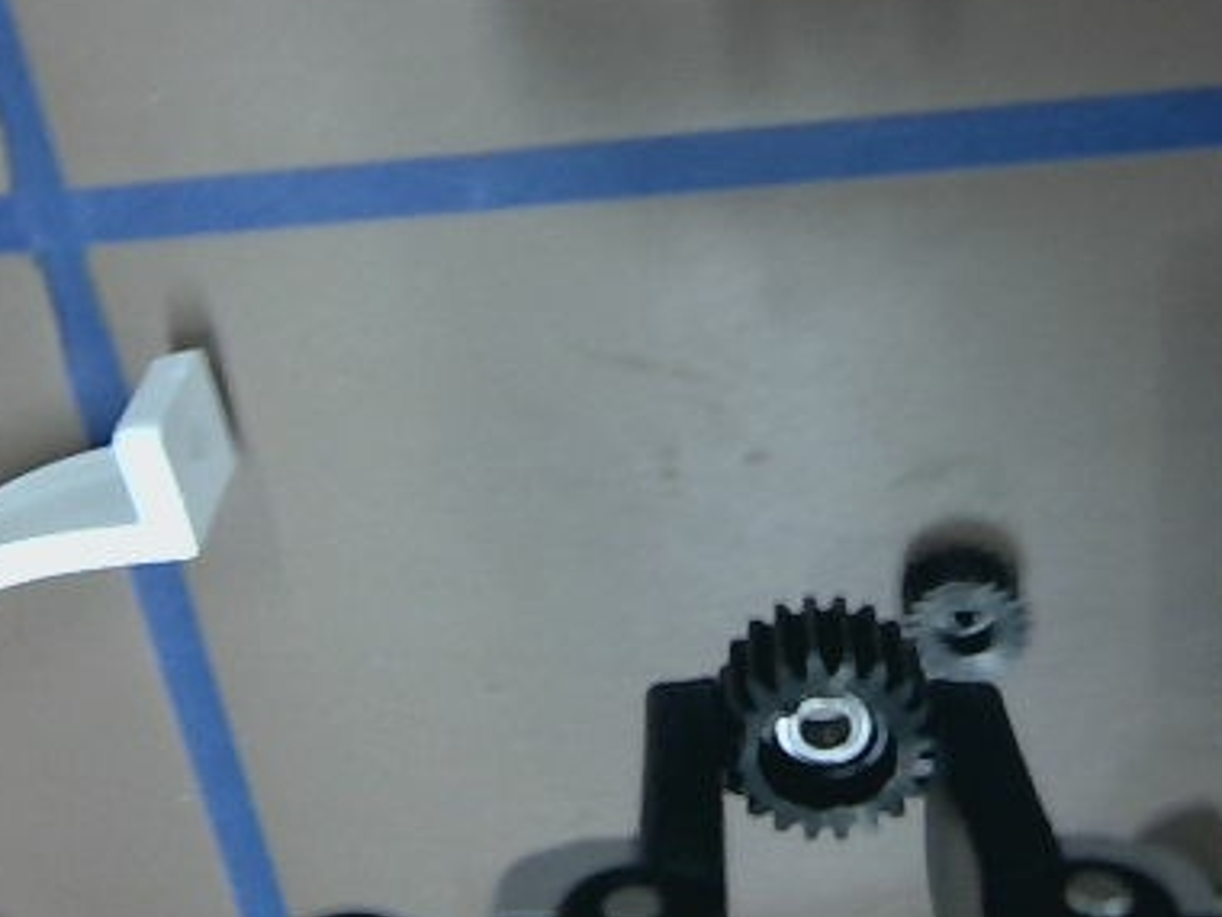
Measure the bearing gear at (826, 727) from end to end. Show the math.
Actual size ≈ 2.2 cm
Opposite edges: (819, 605), (833, 830)
Apparent size = √((833 - 819)² + (830 - 605)²) = 225 px
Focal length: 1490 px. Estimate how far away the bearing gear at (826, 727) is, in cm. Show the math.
Depth = focal length × actual size / apparent size = 1490 × 2.2 / 225 = 14.6 cm
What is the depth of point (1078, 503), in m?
0.252
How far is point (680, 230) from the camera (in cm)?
23.7
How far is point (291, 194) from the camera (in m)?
0.238
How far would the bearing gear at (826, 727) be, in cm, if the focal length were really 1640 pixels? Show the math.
Depth = focal length × actual size / apparent size = 1640 × 2.2 / 225 = 16.0 cm
